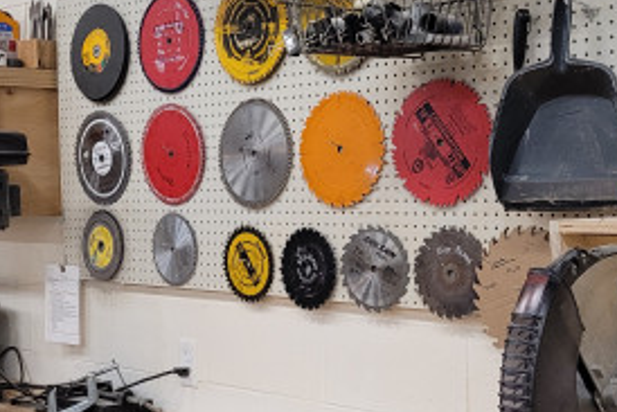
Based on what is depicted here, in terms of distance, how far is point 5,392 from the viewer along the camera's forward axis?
2.81 m

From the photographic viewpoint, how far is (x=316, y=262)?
215 centimetres

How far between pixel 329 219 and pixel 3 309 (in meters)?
1.35

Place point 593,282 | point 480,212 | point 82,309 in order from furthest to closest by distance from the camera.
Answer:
1. point 82,309
2. point 480,212
3. point 593,282

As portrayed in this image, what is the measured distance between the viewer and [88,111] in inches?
107

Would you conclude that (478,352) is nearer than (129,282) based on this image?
Yes

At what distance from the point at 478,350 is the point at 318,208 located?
1.52 feet

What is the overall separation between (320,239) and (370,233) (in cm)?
14

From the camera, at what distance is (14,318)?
3036 mm

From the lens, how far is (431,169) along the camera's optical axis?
194 centimetres

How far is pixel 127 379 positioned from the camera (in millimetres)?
2676

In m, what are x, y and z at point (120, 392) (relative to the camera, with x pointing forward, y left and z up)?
(2.56, 0.45, -0.45)

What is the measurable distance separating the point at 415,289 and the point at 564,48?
1.76 ft

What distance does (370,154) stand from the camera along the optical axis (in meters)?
2.05

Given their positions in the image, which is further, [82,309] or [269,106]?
[82,309]

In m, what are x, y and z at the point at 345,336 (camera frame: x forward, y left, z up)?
(2.14, -0.08, -0.27)

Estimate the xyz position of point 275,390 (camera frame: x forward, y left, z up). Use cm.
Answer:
(231, 7, -40)

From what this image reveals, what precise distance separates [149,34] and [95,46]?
224 millimetres

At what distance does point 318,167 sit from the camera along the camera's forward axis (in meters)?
2.15

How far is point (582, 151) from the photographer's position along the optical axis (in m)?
1.66

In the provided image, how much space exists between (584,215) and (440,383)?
461 millimetres

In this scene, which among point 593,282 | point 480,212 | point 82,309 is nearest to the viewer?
point 593,282

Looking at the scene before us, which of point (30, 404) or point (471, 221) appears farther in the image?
point (30, 404)
